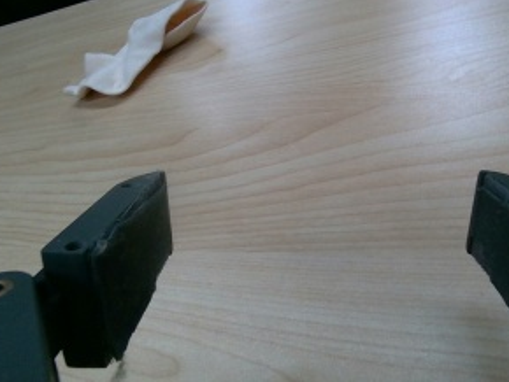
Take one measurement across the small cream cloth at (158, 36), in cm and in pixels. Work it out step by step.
Actual span ≈ 13.2 cm
Edge pixels: (73, 94), (205, 5)
Apparent span = √((205 - 73)² + (94 - 5)²) = 159 px
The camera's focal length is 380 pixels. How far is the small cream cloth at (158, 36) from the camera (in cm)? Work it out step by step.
Depth = focal length × actual span / apparent span = 380 × 13.2 / 159 = 31.5 cm
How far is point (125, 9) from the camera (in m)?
0.47
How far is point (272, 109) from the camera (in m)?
0.22
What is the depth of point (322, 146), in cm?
18.9
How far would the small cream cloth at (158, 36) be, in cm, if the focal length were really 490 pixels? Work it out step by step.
Depth = focal length × actual span / apparent span = 490 × 13.2 / 159 = 40.7 cm
